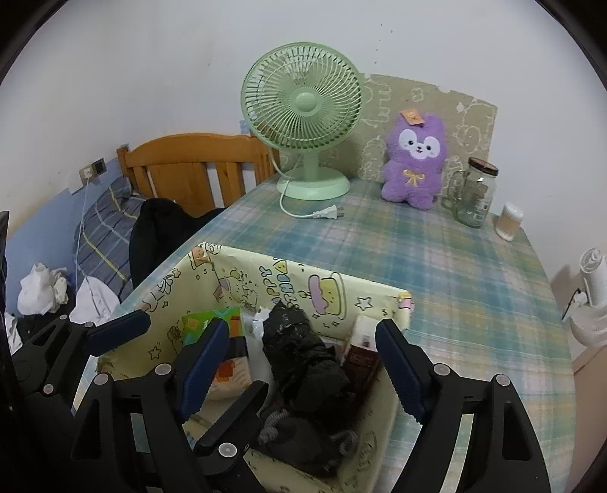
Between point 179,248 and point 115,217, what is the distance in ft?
2.416

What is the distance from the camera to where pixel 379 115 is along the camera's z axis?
46.0cm

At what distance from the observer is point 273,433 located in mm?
122

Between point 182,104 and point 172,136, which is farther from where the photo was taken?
point 172,136

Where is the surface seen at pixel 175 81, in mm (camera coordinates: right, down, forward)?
(-447, -635, 553)

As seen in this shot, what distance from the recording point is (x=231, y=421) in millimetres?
77

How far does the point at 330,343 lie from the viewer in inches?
8.41

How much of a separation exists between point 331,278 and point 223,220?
1.069 feet

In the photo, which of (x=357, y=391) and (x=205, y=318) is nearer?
(x=357, y=391)

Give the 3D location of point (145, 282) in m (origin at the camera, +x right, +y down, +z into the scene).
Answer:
(-0.248, 0.035, 0.312)

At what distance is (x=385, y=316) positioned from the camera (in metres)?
0.179

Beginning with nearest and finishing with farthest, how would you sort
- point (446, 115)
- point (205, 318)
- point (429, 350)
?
point (205, 318) → point (429, 350) → point (446, 115)

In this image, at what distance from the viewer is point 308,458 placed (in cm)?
10.7

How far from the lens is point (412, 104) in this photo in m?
0.406

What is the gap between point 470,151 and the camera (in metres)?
0.408

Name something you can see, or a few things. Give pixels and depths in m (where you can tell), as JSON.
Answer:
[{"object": "cartoon-print storage box", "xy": [334, 300], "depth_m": 0.189}, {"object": "black lace cloth", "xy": [300, 353]}, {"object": "desk", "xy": [455, 258], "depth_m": 0.335}, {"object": "purple plush toy", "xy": [415, 159], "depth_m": 0.407}, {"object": "green fan", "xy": [304, 121], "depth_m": 0.347}, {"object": "glass jar", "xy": [474, 193]}]

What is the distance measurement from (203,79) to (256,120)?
43.7 cm

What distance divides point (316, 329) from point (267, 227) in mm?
242
